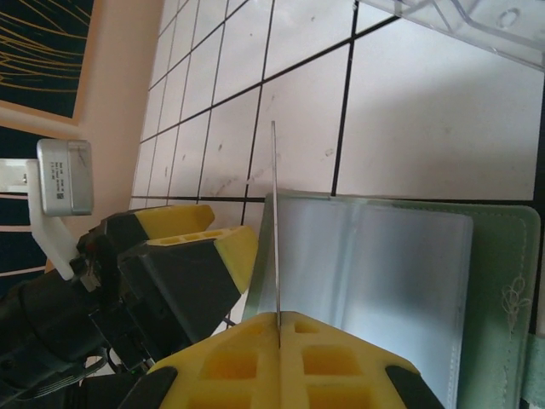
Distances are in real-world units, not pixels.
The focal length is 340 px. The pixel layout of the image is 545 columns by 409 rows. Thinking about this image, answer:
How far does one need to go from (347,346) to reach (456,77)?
132mm

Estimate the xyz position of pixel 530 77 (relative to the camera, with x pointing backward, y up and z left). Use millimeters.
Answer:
(-123, 48, -95)

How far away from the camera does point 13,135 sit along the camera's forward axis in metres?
0.566

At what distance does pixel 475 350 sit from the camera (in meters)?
0.122

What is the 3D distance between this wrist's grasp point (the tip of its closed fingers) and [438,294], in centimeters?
7.4

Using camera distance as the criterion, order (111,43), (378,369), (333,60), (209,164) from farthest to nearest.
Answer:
(111,43), (209,164), (333,60), (378,369)

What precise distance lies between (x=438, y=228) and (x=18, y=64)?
0.708 metres

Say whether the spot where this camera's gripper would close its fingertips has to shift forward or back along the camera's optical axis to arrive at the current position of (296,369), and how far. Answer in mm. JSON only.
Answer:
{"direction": "back", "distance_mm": 31}

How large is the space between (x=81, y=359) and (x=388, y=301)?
0.599 ft

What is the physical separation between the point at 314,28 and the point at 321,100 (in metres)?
0.059

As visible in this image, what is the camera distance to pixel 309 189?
21.7 cm

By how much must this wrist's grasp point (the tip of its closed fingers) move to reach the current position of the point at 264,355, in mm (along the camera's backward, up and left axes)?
(25, 5, 4)

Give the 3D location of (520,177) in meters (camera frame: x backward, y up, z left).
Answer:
(-0.121, 0.011, -0.090)

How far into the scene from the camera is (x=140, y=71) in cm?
66.6

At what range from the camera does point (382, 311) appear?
153 millimetres

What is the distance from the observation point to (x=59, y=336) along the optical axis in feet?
0.610

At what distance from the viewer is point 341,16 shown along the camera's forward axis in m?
0.213

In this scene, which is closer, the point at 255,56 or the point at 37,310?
the point at 37,310

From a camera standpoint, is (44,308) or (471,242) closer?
(471,242)

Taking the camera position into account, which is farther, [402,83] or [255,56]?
[255,56]

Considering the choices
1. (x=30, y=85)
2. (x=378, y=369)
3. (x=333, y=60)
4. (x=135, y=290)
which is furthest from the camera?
(x=30, y=85)

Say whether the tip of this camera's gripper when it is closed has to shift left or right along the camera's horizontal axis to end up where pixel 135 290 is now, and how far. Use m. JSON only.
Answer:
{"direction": "left", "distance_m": 0.068}

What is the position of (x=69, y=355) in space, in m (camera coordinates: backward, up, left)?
(-0.193, -0.085, 0.117)

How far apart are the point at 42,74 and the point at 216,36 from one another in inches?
15.73

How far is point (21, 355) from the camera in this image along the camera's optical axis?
0.182m

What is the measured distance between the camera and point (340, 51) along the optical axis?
21.0 cm

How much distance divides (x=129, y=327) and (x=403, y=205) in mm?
154
